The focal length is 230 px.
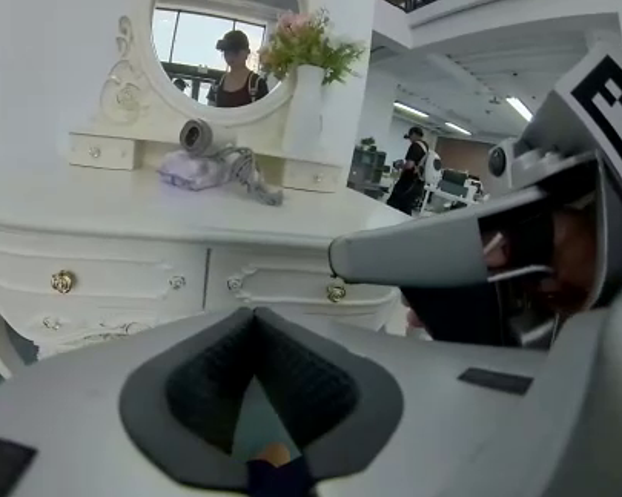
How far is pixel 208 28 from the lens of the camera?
402 mm

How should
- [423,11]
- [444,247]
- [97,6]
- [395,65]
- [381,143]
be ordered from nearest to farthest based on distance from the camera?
[444,247] → [97,6] → [423,11] → [395,65] → [381,143]

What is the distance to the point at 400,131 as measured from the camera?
15.312ft

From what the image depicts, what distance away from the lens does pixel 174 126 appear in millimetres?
479

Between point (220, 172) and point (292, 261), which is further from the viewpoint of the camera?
point (220, 172)

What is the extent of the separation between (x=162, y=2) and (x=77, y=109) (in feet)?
1.276

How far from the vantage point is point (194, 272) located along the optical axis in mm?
303

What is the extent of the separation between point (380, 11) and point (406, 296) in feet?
11.189

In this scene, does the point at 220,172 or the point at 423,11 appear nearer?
the point at 220,172

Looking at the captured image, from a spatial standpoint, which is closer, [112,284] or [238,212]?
[112,284]

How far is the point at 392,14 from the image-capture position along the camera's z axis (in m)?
1.995

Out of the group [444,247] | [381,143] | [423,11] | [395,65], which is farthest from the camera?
[381,143]

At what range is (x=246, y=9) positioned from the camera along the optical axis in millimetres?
419

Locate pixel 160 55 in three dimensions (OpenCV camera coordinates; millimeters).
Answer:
(-375, -494, 377)

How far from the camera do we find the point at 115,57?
31.4 centimetres

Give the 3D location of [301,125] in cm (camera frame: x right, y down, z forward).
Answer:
(-1.3, -31.4, 54.1)

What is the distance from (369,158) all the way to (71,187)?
14.350 ft

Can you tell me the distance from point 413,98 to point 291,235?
557.7 cm

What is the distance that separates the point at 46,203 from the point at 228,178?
355 mm

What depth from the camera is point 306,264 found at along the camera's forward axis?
363 millimetres

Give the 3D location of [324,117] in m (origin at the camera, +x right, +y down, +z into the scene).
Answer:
(0.061, -0.416, 0.677)

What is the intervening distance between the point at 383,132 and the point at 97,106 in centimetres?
463.8

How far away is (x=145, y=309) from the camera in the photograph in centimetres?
29.2
